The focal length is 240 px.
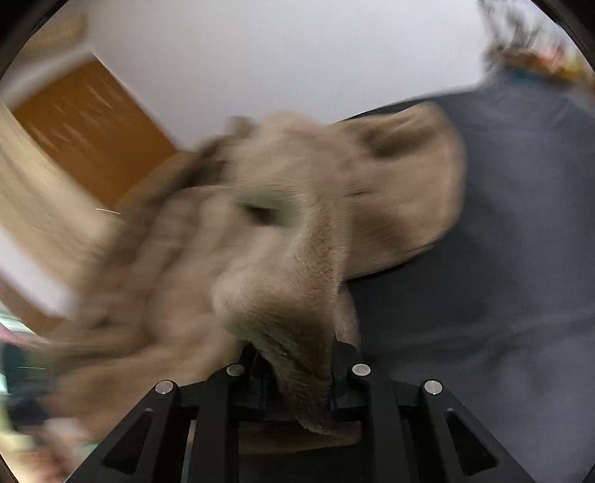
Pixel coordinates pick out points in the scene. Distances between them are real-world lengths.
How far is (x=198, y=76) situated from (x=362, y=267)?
1733 mm

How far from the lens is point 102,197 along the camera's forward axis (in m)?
1.013

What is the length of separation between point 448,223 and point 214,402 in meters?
0.188

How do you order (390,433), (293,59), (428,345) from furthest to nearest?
(293,59) → (428,345) → (390,433)

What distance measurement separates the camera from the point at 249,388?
6.9cm

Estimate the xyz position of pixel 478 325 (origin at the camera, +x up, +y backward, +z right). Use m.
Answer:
(-0.047, -0.105, 0.108)

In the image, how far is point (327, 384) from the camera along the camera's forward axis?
7.3 centimetres

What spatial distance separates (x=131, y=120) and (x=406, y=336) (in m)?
2.021

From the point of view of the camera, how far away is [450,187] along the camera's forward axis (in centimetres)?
17.1

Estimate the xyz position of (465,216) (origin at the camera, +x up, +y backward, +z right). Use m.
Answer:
(0.023, -0.155, 0.133)

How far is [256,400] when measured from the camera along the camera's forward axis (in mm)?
64

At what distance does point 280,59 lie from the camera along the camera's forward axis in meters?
1.130

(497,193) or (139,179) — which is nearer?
(497,193)

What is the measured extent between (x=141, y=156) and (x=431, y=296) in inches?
71.34

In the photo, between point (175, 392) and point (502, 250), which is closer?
point (175, 392)

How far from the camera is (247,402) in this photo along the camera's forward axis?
0.063 meters

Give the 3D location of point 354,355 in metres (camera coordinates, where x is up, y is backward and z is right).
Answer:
(-0.045, -0.084, 0.023)

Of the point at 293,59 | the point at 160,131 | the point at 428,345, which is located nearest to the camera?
the point at 428,345

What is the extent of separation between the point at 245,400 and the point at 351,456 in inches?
3.54

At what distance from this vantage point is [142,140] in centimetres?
136.0

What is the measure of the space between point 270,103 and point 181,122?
2.408 ft

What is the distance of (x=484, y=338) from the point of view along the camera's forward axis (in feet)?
0.320

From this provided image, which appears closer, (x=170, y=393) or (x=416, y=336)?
(x=170, y=393)
